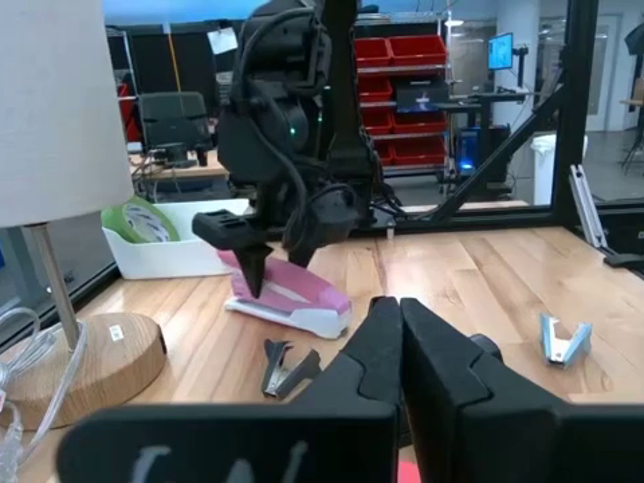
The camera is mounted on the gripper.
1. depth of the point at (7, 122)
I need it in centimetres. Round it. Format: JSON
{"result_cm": 30}
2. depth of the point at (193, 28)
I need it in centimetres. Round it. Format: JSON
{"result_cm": 504}
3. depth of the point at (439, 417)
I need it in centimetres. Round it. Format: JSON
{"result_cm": 7}
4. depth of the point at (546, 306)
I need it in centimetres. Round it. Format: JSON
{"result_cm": 48}
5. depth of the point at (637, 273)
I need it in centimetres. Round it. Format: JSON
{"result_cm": 54}
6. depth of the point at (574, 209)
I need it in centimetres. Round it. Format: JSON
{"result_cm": 72}
